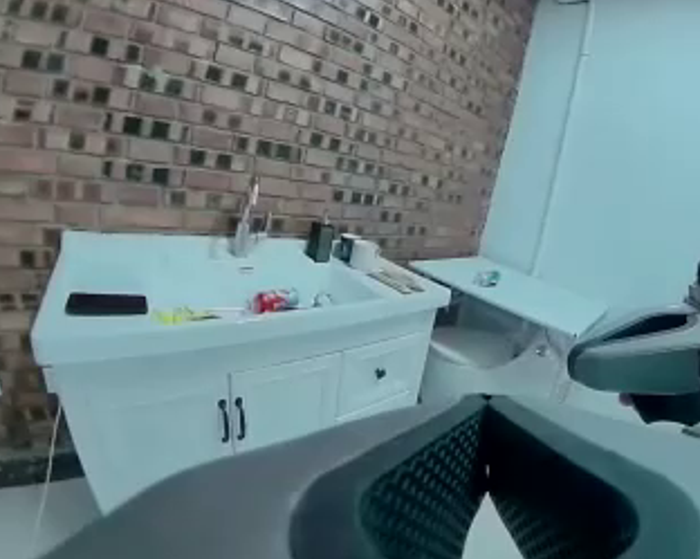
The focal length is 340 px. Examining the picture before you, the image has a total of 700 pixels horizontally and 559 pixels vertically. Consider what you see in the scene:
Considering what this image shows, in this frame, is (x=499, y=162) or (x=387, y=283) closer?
(x=387, y=283)

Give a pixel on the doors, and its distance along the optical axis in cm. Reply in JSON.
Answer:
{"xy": [241, 411], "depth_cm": 81.9}

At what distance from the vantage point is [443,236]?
1.71 meters

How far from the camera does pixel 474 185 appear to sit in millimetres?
1702

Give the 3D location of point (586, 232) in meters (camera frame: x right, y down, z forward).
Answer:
(1.123, -0.212, 1.350)

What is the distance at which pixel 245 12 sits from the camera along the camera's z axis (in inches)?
34.54

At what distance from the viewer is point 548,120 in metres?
1.46

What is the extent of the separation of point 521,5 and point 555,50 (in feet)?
1.11

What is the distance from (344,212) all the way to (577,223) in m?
1.12

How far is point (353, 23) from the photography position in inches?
40.88

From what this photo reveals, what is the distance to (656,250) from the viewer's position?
3.522ft

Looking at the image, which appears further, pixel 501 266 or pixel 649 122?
pixel 501 266

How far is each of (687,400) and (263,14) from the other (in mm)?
1263

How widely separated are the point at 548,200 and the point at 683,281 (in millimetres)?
797

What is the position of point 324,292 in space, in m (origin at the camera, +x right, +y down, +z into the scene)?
(-0.082, 0.043, 1.134)

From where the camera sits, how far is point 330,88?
43.72 inches

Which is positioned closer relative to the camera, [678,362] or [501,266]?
[678,362]

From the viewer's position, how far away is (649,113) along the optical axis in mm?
1010
